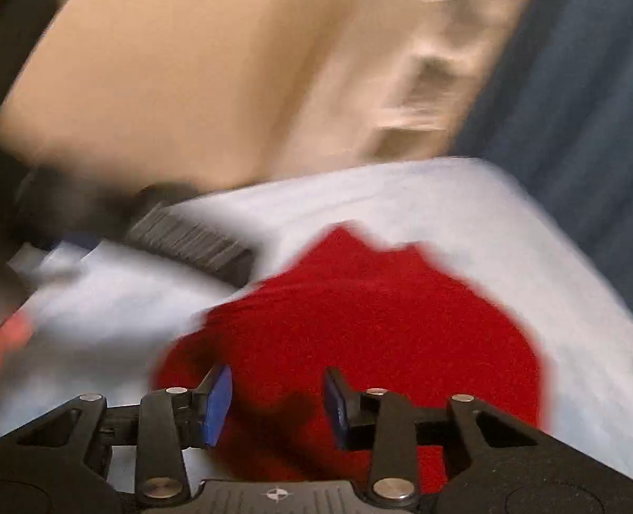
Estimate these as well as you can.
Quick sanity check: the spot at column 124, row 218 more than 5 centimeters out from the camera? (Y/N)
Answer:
Y.
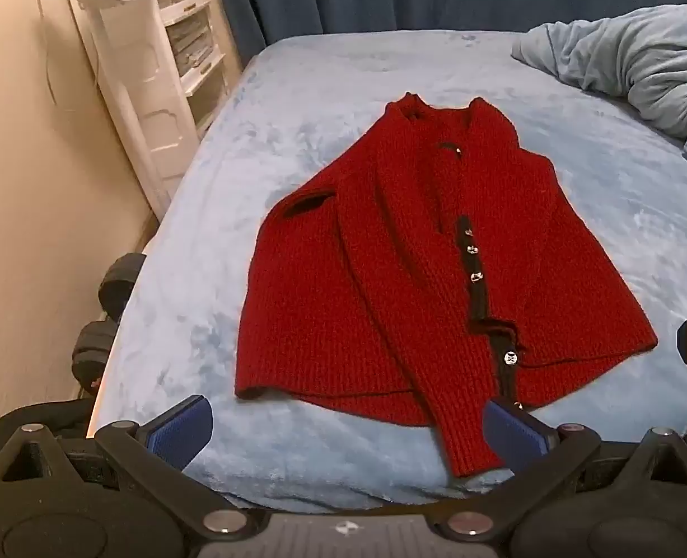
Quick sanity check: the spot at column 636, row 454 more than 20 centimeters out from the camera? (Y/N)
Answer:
N.
